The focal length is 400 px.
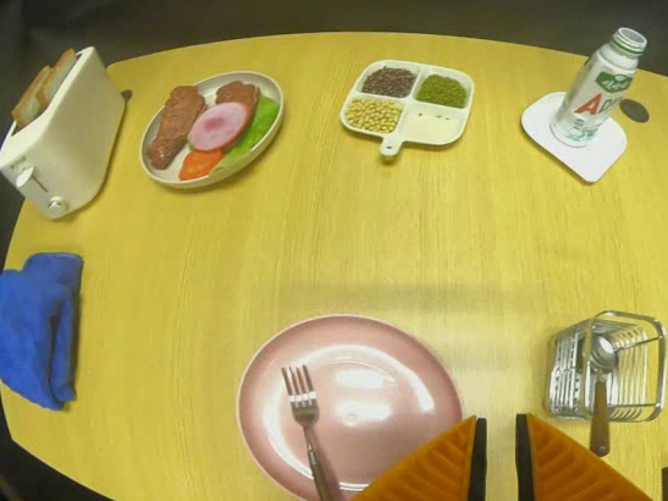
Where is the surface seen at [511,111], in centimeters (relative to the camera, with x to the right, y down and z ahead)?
(23.4, -23.2, 49.9)

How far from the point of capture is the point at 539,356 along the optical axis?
0.34 metres

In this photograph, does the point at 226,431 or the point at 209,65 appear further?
the point at 209,65

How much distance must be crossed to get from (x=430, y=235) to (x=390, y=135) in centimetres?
15.6

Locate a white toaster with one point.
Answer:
[62, 133]

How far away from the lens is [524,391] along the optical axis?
0.33 m

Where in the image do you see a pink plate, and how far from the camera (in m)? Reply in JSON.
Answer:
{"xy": [374, 348], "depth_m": 0.358}

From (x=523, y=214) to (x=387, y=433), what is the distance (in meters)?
0.31

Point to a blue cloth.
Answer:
[36, 323]

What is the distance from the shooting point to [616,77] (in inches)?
12.89

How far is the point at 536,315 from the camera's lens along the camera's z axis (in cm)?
36.1

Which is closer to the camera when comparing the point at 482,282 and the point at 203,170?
the point at 482,282

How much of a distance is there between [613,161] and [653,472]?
0.47 m

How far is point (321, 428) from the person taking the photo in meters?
0.34

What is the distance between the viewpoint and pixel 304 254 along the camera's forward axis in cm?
43.0

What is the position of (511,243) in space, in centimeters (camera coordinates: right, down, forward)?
(19.0, -0.9, 40.3)

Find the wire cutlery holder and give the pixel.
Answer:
(624, 348)

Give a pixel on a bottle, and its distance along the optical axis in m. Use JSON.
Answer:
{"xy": [599, 86], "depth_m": 0.352}

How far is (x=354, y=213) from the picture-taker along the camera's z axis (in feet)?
1.46

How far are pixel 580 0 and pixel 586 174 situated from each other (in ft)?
1.28

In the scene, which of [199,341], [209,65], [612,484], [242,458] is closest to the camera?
[612,484]

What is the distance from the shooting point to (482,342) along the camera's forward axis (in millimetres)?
359

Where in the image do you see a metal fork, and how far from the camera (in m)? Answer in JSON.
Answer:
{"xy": [308, 417], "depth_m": 0.342}
